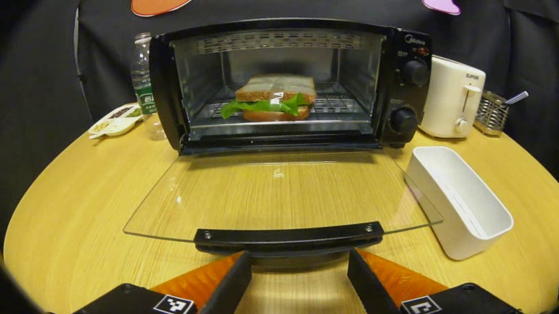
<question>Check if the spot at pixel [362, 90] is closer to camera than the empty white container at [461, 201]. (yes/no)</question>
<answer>no</answer>
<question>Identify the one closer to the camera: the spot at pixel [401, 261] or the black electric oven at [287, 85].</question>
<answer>the spot at pixel [401, 261]</answer>
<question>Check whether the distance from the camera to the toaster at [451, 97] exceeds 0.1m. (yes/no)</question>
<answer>yes</answer>
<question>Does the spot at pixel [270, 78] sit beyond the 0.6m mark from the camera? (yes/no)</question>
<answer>no</answer>
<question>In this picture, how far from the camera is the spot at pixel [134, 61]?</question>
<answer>around 0.262m</answer>
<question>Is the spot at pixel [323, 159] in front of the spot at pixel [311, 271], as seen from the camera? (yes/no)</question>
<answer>no</answer>
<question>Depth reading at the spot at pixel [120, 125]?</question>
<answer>around 0.380m</answer>
